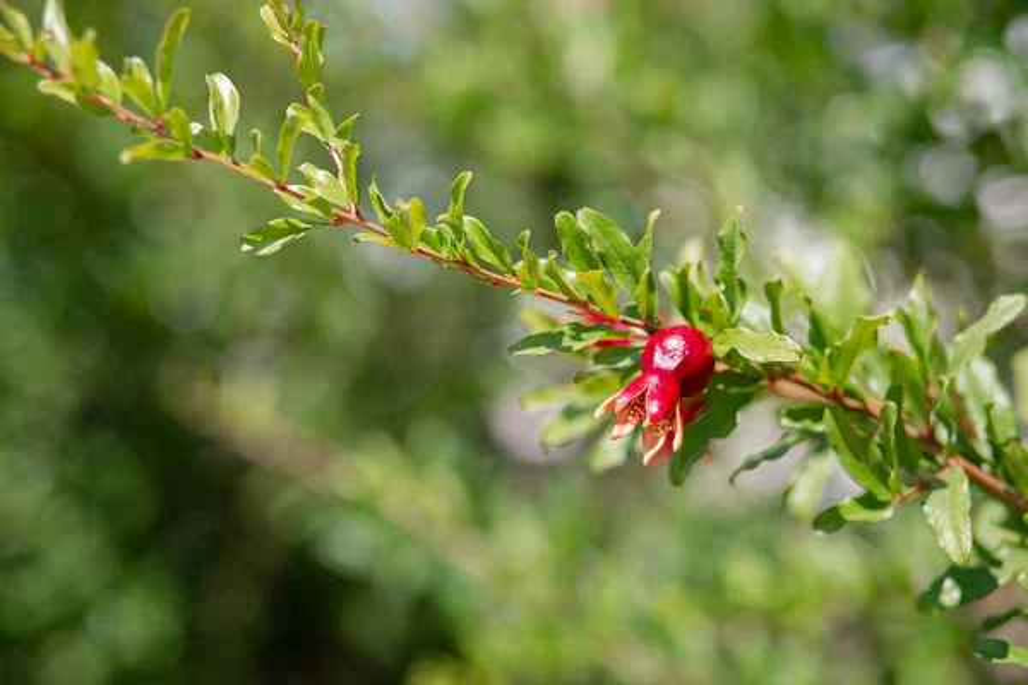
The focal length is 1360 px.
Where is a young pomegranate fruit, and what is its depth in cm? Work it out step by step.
Location: (663, 391)
Edges: (643, 463), (694, 329)
Size in the image = √((694 − 643)² + (463 − 329)²) = 143 px
Physical size ≈ 3.7 cm
Depth = focal length × physical size / size in the image = 1360 × 3.7 / 143 = 35.2 cm
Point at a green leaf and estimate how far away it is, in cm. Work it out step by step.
Location: (732, 264)
Edges: (732, 213), (732, 321)
Size in the image = 321 − 213 = 108 px
Physical size ≈ 3.0 cm
Depth = focal length × physical size / size in the image = 1360 × 3.0 / 108 = 37.8 cm
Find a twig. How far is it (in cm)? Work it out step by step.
Location: (338, 216)
Edges: (19, 62), (651, 329)
Size in the image = √((651 − 19)² + (329 − 62)²) = 686 px
Physical size ≈ 18.1 cm
Depth = focal length × physical size / size in the image = 1360 × 18.1 / 686 = 35.9 cm
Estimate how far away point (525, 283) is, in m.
0.354
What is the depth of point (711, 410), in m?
0.380
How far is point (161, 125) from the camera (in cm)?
35.7
